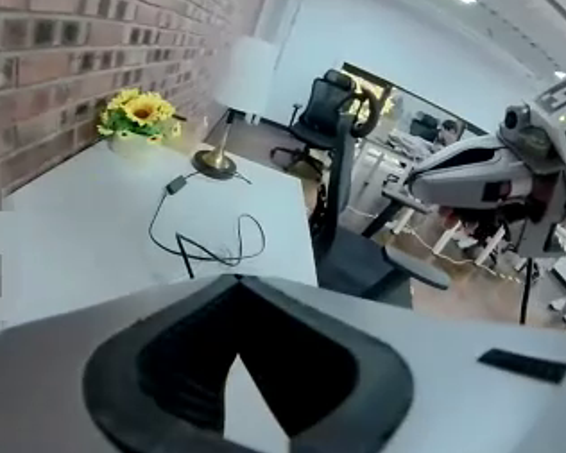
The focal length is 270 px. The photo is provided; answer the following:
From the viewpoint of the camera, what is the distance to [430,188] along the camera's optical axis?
231 mm

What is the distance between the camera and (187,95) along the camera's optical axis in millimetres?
1264

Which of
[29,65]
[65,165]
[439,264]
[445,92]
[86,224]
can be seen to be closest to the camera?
[29,65]

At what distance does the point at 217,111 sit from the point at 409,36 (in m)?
3.103

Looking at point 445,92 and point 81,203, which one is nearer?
point 81,203

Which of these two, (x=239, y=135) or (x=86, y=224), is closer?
(x=86, y=224)

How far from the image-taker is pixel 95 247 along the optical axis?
384mm

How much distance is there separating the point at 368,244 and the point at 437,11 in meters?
3.363

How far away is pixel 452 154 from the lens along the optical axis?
25.2 centimetres

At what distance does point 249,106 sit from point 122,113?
11.88 inches

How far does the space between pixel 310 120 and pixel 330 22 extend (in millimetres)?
1602

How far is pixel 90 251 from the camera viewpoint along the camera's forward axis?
1.224 ft

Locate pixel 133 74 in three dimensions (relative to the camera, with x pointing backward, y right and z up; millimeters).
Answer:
(-606, -426, 421)

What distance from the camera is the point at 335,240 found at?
1.252 m

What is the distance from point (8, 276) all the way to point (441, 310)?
8.569ft

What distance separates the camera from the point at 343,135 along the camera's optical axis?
2.700 feet

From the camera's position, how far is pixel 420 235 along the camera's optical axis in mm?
3035

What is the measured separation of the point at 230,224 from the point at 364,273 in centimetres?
74.8

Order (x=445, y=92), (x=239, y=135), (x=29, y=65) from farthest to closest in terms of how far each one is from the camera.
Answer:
(x=445, y=92), (x=239, y=135), (x=29, y=65)

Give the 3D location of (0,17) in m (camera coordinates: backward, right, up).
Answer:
(-0.157, -0.363, 0.245)

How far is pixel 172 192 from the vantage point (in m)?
0.568

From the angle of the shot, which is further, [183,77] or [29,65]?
[183,77]

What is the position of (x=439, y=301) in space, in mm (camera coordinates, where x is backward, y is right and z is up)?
(-2267, 1320, -682)
